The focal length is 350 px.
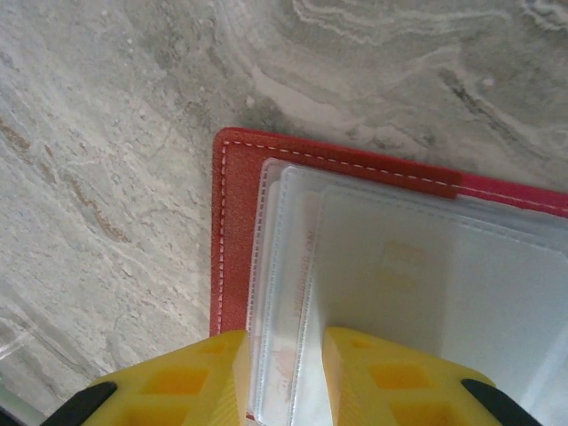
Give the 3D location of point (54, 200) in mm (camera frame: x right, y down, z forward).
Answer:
(-92, -5, 138)

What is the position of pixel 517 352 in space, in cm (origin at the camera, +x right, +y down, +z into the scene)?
(5.4, 3.2, 8.0)

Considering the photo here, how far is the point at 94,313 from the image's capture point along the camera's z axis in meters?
0.156

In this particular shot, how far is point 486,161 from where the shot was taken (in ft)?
0.236

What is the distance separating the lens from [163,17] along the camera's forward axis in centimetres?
9.0

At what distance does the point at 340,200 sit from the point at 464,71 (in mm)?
37

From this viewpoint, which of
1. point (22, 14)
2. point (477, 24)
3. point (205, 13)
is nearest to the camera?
point (477, 24)

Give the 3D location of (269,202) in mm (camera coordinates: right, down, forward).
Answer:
(-4, -3, 93)

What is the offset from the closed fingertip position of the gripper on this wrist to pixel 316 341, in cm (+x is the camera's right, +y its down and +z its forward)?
(0.8, 0.2, 0.9)

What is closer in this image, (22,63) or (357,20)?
(357,20)

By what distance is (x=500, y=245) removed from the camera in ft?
0.242

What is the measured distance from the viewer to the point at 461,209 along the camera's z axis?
75 mm

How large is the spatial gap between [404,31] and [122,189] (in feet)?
0.325

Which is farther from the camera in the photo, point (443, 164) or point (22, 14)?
point (22, 14)

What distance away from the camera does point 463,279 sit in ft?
0.259

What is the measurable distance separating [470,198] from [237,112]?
0.060m

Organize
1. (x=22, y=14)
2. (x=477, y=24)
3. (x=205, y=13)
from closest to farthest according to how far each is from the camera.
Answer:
(x=477, y=24), (x=205, y=13), (x=22, y=14)

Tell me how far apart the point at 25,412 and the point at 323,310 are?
10.39 inches

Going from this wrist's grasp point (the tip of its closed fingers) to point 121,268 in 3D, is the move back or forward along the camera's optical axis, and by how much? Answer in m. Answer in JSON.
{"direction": "forward", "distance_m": 0.042}

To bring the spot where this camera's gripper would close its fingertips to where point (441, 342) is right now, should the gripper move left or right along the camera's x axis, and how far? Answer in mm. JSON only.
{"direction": "right", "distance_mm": 38}

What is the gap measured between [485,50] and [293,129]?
4.3cm

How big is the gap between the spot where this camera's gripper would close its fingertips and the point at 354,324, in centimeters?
1.9

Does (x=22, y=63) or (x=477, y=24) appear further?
(x=22, y=63)

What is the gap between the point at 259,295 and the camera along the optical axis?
0.105 m

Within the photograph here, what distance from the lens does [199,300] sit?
12.4 centimetres

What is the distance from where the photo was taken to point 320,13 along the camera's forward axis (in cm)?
7.5

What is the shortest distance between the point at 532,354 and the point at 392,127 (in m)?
0.061
